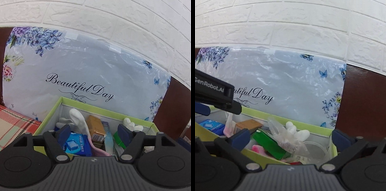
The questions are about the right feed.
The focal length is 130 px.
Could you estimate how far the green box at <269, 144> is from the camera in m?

0.19 m

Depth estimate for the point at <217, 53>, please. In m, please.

0.34 m

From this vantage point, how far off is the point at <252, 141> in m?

0.19 m

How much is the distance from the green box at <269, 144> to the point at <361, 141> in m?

0.14 m

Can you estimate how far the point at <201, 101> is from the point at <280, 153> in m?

0.13 m

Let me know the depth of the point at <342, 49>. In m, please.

0.29 m

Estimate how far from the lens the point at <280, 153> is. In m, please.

0.18 m

